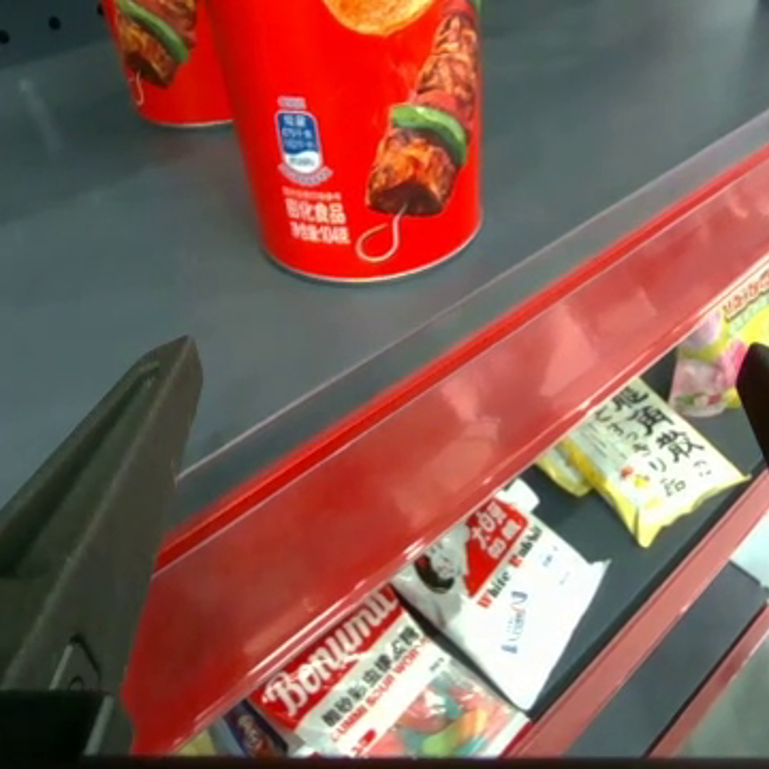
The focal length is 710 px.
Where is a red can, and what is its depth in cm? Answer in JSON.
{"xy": [353, 71], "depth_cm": 15.5}
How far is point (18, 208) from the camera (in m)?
0.239
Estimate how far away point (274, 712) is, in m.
0.488
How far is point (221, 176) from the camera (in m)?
0.246
